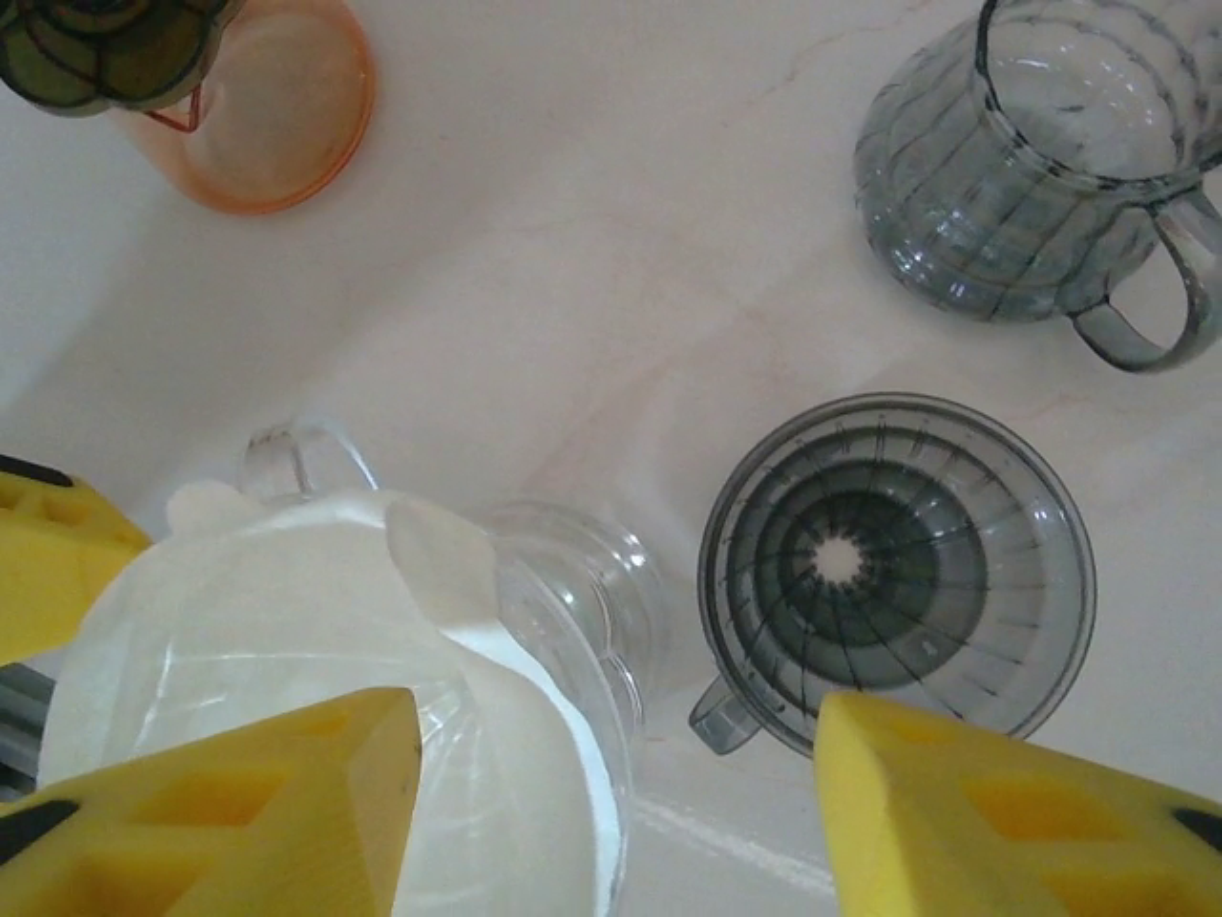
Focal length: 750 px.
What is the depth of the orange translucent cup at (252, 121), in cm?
32.9
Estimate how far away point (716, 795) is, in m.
0.289
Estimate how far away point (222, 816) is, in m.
0.072
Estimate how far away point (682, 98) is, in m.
0.304
